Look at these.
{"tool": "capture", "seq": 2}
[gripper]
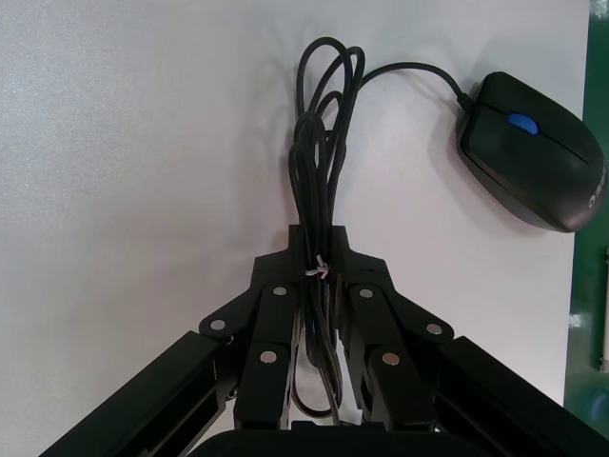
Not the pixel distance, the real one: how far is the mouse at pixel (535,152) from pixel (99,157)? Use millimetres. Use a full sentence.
Taking depth into account, the mouse at pixel (535,152) and pixel (99,157) are 208 mm apart.

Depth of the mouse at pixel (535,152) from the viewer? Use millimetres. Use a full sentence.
The depth at the mouse at pixel (535,152) is 219 mm.

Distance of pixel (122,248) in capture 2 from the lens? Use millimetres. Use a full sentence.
The estimated depth of pixel (122,248) in capture 2 from the camera is 158 mm.

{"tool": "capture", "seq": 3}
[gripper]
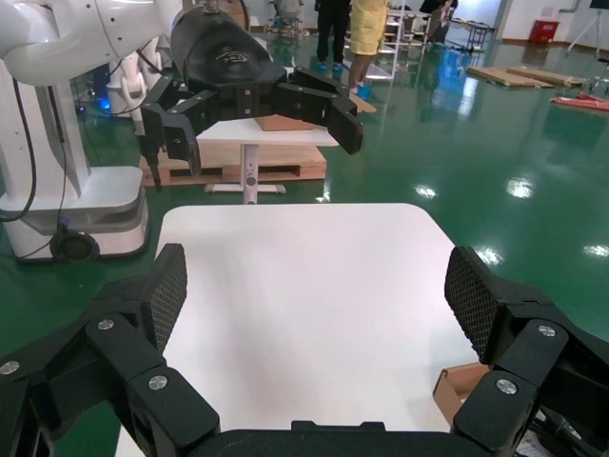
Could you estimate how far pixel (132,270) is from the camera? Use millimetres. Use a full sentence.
The distance from the camera to pixel (132,270) is 1818 mm.

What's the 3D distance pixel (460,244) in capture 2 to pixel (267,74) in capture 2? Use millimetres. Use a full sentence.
In the real scene, pixel (460,244) in capture 2 and pixel (267,74) in capture 2 are separated by 134 mm, point to point.

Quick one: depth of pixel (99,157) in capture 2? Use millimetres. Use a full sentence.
The z-distance from the camera to pixel (99,157) in capture 2 is 152 mm.

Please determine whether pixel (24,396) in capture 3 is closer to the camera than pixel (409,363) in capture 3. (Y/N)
Y.

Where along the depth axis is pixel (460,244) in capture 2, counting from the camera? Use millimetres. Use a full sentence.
Pixel (460,244) in capture 2 has a depth from the camera of 226 mm.

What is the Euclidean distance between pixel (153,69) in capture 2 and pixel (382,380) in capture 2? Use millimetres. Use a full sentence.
The distance separating pixel (153,69) in capture 2 and pixel (382,380) in capture 2 is roughly 137 mm.

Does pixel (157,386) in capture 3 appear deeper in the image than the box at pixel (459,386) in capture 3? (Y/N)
N.

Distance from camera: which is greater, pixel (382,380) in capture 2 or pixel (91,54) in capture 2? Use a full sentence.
Of pixel (382,380) in capture 2 and pixel (91,54) in capture 2, the camera is farther from pixel (91,54) in capture 2.

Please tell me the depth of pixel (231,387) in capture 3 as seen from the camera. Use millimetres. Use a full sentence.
The range from the camera to pixel (231,387) in capture 3 is 524 mm.

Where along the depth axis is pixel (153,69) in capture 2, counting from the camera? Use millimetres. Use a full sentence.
Pixel (153,69) in capture 2 appears at a camera distance of 155 mm.

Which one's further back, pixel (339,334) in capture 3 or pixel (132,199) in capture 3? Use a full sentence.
Of pixel (339,334) in capture 3 and pixel (132,199) in capture 3, the camera is farther from pixel (132,199) in capture 3.

